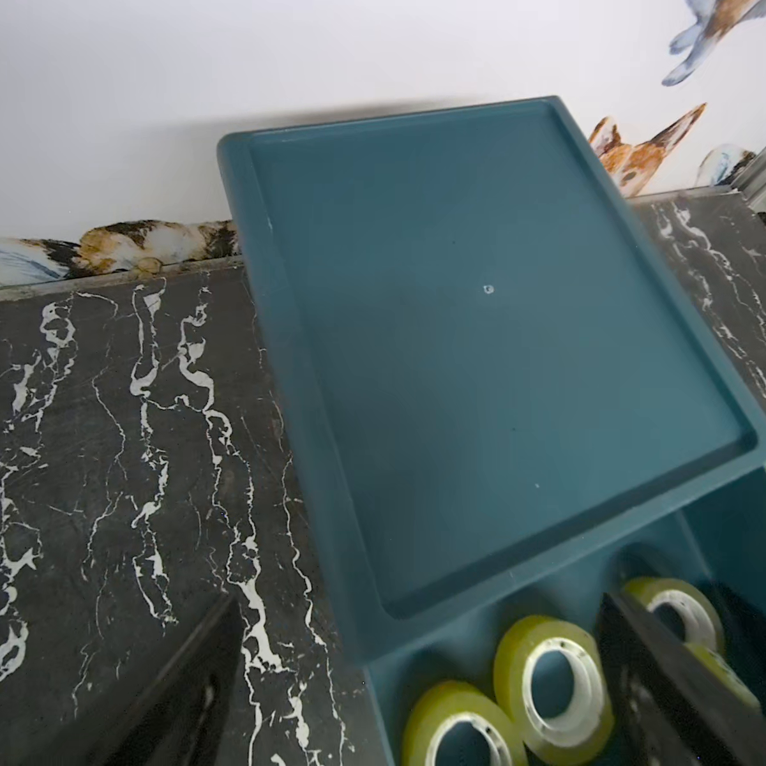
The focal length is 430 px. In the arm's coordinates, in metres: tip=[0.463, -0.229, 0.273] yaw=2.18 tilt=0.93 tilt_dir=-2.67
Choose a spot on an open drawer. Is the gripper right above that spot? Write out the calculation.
Open drawer: at (751, 551)
Going straight down, the gripper lands at: (399, 611)
Error right in the image ≈ 0.171 m
Error up in the image ≈ 0.021 m
Image right, in the arm's axes = (cos(yaw), sin(yaw)) = (cos(2.18), sin(2.18)) = (-0.572, 0.820)
Image up, in the arm's axes = (-sin(yaw), cos(yaw)) = (-0.820, -0.572)
Move = error right × image right + error up × image up = 0.171 × (-0.572, 0.820) + 0.021 × (-0.820, -0.572) = (-0.115, 0.128) m
New position = tip + move = (0.463, -0.229) + (-0.115, 0.128) = (0.348, -0.101) m
Length of the move = √((-0.115)² + 0.128²) = 0.172 m
Lined up (within 0.02 m)? 0.172 ≥ 0.02, so no
